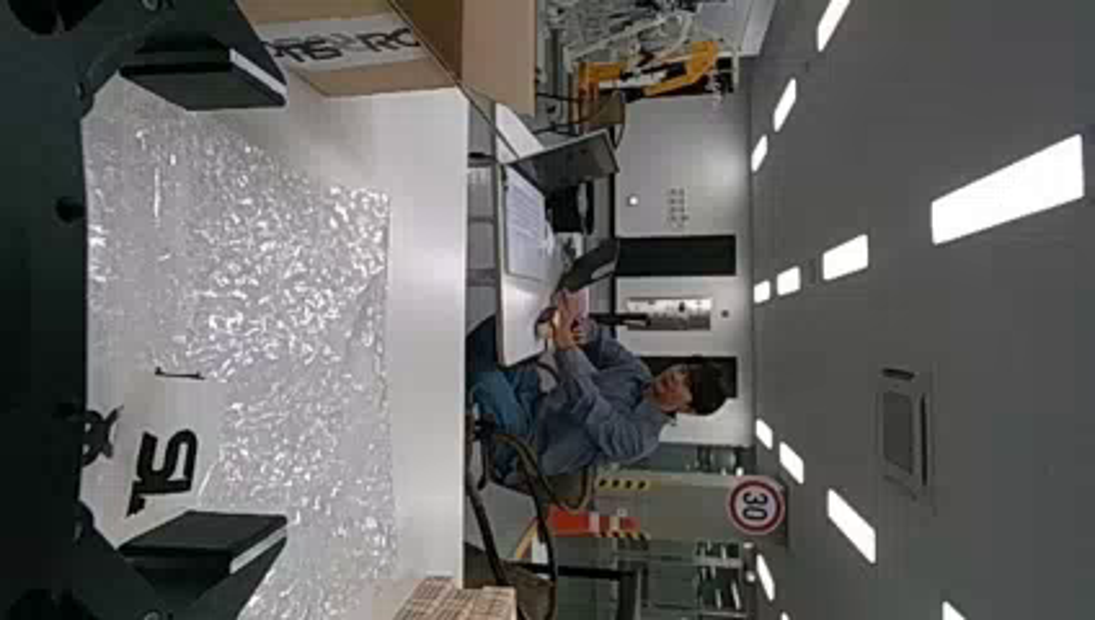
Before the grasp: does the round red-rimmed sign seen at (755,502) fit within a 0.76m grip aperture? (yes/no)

yes

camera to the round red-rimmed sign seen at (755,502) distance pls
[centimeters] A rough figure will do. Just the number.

459

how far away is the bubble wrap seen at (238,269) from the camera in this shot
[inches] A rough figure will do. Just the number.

10

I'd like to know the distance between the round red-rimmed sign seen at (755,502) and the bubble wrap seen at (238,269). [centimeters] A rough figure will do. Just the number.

496

